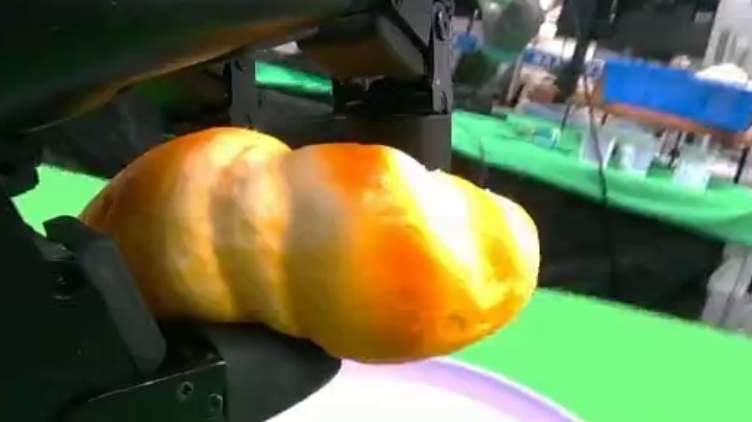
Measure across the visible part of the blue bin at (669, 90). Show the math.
Actual span: about 6.9 cm
Opposite edges: (676, 114), (687, 71)
Apparent span = sqrt((687 - 676)^2 + (114 - 71)^2) = 44 px
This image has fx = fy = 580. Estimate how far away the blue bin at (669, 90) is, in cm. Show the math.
Depth = focal length * actual span / apparent span = 580 * 6.9 / 44 = 91.0 cm
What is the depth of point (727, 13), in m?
1.45
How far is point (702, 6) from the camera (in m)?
2.07
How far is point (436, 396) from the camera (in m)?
0.29
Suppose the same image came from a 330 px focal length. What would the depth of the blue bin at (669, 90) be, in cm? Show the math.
Depth = focal length * actual span / apparent span = 330 * 6.9 / 44 = 51.8 cm
